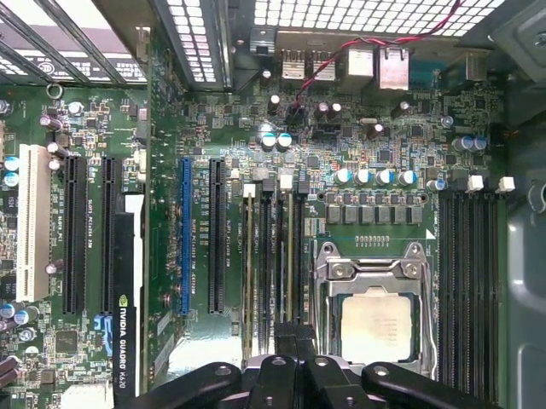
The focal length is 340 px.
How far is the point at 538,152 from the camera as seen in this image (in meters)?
0.196

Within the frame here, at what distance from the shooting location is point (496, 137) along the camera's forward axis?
22.0 centimetres

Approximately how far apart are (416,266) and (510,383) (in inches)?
3.87

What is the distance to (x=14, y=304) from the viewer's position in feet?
0.614

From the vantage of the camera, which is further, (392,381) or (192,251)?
(192,251)

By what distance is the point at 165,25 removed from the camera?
0.133 meters

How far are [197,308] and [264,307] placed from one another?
0.040 metres

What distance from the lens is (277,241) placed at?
8.05 inches

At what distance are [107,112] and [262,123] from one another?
92mm

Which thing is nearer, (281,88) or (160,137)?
(160,137)

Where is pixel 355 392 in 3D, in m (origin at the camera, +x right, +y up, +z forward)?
(0.022, -0.048, 0.088)

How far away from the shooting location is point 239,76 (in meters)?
0.206

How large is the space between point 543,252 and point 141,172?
226 mm

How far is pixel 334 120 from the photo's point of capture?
0.690 ft

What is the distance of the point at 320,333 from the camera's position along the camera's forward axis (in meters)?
0.203

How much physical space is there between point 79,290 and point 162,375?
77mm

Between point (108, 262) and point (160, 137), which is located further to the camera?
point (108, 262)

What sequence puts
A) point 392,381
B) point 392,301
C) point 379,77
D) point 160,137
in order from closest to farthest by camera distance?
point 392,381
point 160,137
point 379,77
point 392,301

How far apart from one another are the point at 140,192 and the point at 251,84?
103mm

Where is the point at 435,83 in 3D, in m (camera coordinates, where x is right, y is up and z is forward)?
(0.105, 0.081, 0.215)

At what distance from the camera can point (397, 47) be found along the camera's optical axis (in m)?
0.184

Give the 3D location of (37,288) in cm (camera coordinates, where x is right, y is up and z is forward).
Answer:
(-12.8, -4.3, 18.3)

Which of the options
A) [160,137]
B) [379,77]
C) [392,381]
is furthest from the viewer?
[379,77]
